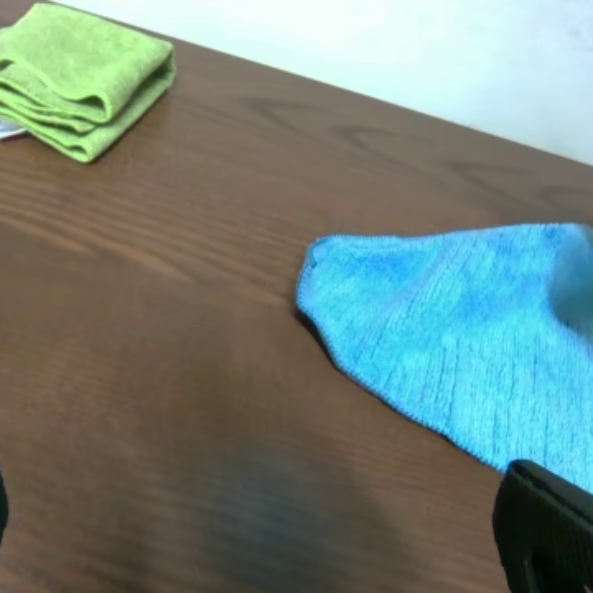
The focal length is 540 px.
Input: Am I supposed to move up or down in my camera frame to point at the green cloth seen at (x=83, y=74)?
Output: up
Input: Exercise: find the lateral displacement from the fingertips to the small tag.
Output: left 6.5 inches
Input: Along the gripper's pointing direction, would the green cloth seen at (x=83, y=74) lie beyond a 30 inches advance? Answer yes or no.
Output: no
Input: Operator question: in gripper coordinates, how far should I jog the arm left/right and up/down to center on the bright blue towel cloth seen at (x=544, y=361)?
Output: right 7.5 inches / down 4.5 inches
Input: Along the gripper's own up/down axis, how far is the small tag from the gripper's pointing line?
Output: up 0.6 inches
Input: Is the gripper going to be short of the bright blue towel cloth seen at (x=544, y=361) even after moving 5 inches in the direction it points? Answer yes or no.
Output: yes
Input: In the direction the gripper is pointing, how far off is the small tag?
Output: 12.1 inches
